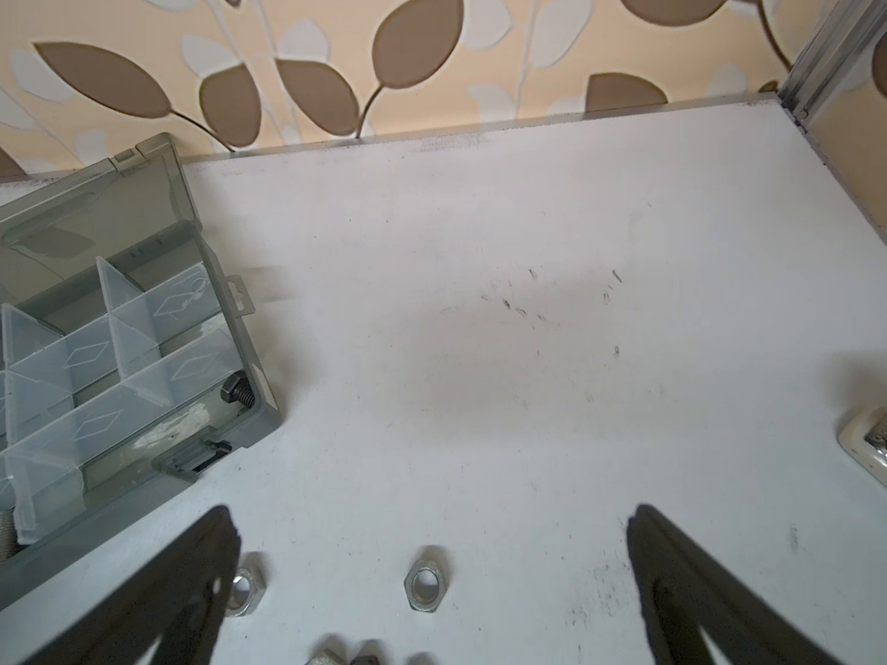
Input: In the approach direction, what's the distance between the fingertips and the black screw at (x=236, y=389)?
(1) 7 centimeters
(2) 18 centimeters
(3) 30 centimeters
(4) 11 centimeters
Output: 2
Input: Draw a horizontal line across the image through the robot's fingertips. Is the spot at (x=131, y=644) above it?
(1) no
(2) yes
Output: 1
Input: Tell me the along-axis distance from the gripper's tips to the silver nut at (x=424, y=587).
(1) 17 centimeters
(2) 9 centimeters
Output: 2
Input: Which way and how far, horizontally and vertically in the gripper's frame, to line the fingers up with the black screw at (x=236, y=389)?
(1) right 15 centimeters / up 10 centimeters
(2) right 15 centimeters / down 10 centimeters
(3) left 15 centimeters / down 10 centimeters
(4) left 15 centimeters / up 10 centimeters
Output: 3
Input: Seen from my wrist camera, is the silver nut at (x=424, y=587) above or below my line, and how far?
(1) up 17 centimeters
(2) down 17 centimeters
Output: 2
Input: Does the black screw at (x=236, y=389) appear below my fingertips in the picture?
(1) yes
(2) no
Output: 2
